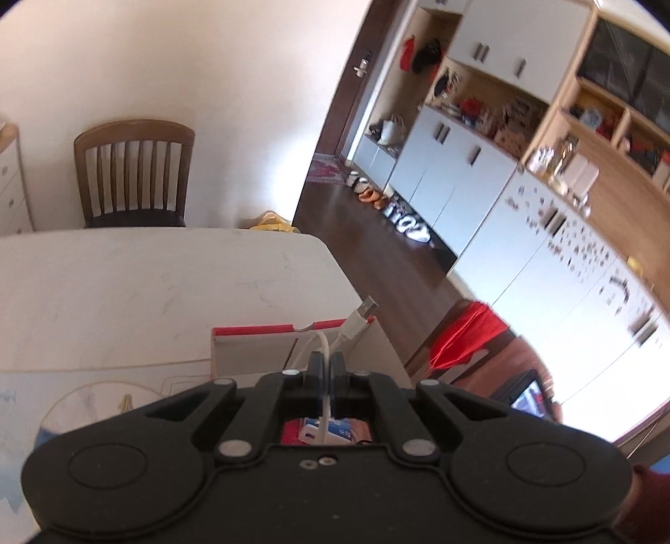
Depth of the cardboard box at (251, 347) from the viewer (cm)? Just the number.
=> 34.1
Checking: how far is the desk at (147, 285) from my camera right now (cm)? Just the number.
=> 42.8
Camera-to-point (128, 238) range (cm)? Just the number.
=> 47.6
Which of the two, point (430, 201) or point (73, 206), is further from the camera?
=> point (430, 201)
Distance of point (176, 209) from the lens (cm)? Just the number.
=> 105.0
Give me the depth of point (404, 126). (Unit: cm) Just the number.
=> 244.1
